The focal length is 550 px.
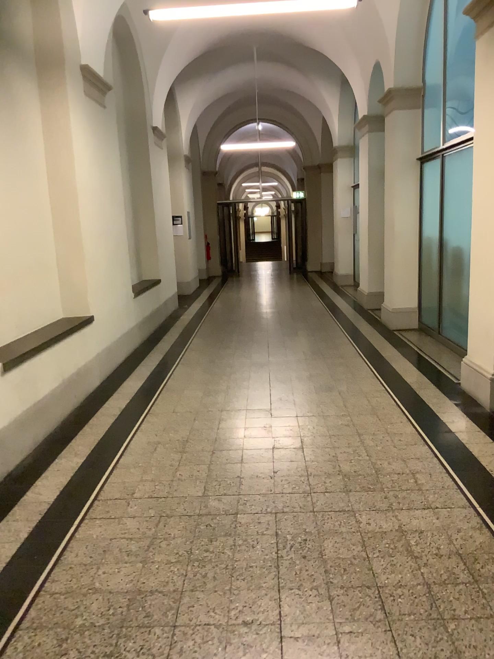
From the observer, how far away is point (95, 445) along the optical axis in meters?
3.85

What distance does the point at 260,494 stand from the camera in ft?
9.99

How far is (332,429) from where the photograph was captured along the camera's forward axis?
3.92 meters

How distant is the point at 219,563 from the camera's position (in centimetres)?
243

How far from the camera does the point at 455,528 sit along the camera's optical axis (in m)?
2.63

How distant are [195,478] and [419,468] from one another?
4.37ft

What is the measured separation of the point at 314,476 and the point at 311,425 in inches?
32.6

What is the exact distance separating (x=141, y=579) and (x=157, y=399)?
248cm

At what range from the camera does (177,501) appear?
2998 mm

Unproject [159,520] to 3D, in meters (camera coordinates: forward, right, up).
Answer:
(2.82, -0.45, -1.02)

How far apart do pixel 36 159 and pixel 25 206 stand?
0.43 m

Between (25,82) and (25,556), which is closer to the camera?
(25,556)

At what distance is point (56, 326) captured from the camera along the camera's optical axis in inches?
182

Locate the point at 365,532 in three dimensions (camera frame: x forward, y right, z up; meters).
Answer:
(2.62, 0.57, -1.01)

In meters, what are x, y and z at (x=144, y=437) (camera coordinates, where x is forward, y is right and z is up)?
(3.92, -0.73, -0.83)

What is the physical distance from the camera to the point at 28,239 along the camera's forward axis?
4.39 m

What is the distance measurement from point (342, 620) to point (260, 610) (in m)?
0.32

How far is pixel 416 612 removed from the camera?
2.08 m

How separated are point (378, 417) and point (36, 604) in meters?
2.68
